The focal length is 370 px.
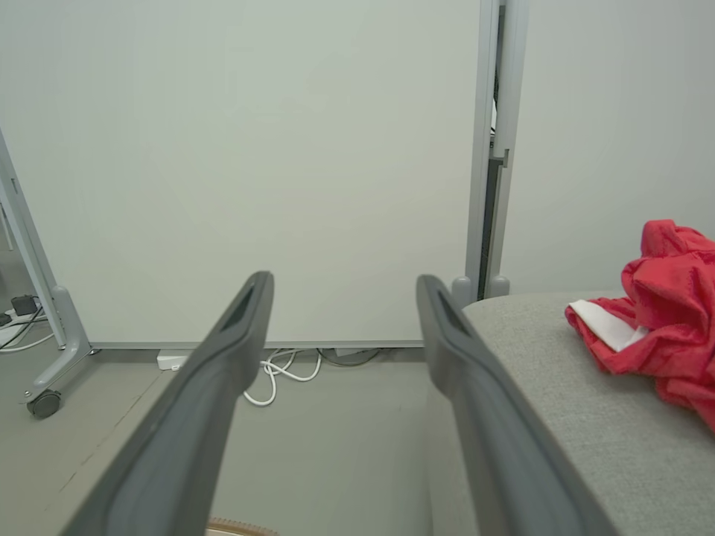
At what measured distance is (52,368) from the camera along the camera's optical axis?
32.59 inches

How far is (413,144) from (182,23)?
0.459m

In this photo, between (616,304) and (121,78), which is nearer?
(616,304)

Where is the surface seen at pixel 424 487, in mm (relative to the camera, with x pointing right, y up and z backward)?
(111, -369, -609)

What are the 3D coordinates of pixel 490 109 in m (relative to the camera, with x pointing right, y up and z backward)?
(0.235, 0.282, -0.649)

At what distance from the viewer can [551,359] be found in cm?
35.4

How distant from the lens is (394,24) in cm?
59.9

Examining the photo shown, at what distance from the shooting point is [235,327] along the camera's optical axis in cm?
8.5

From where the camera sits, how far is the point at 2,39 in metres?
0.632

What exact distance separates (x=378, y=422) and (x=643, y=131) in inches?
28.90

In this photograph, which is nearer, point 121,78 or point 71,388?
point 121,78

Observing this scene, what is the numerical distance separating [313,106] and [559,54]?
42.6 cm

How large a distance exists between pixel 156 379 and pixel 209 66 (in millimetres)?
735

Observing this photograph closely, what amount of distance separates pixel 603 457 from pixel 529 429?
26.0cm

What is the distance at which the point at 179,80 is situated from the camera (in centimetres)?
65.2

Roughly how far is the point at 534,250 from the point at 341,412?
523 millimetres

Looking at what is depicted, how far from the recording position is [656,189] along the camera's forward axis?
0.680m

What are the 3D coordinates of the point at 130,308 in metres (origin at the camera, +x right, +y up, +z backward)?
(-0.555, -0.099, -0.868)

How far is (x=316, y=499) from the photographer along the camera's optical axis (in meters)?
0.604

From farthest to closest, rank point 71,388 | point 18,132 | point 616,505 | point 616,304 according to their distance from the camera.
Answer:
point 71,388, point 18,132, point 616,304, point 616,505

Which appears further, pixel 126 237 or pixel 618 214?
pixel 126 237

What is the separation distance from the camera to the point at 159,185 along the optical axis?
28.98 inches

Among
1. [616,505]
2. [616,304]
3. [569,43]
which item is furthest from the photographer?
[569,43]
